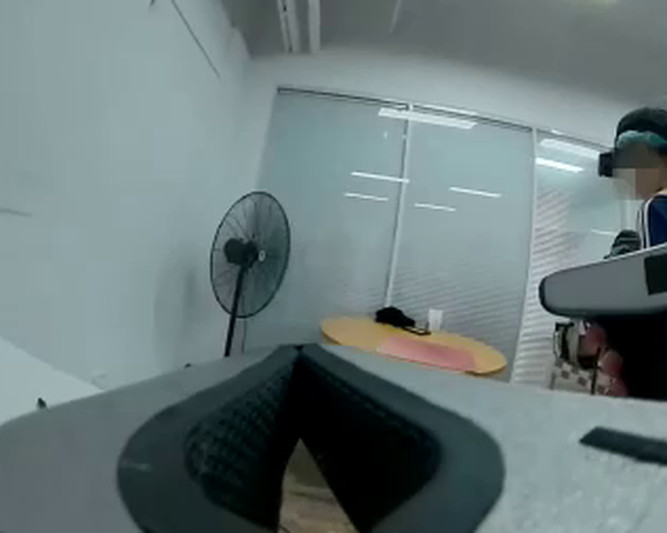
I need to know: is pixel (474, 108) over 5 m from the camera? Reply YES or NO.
NO
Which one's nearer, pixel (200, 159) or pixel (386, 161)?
Pixel (200, 159)
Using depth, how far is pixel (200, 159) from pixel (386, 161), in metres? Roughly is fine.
1.4 m
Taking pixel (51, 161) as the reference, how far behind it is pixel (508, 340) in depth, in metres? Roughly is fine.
1.8 m
